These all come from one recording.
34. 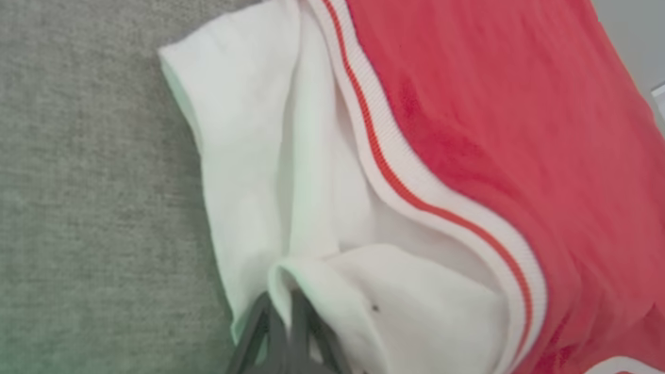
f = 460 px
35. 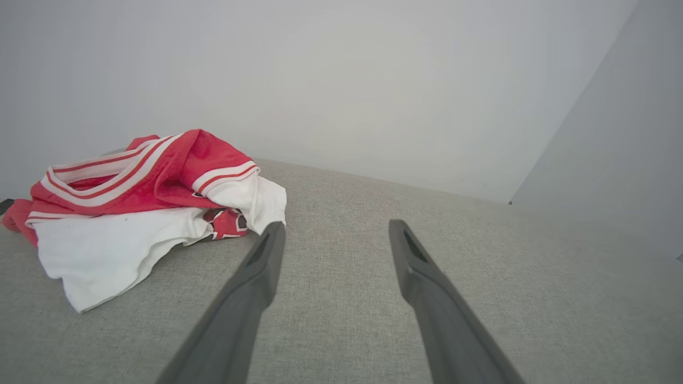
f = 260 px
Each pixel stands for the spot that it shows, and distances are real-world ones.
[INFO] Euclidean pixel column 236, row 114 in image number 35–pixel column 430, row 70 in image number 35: 413 millimetres.
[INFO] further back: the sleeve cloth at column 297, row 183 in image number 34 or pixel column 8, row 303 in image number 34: The sleeve cloth at column 297, row 183 in image number 34.
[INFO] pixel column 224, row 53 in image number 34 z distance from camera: 99 millimetres.
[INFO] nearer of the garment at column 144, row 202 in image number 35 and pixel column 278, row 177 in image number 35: The garment at column 144, row 202 in image number 35.
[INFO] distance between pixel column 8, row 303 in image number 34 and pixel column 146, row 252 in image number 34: 24 millimetres.
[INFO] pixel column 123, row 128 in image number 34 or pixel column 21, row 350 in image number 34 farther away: Pixel column 123, row 128 in image number 34.
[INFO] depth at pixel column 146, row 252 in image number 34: 85 millimetres.
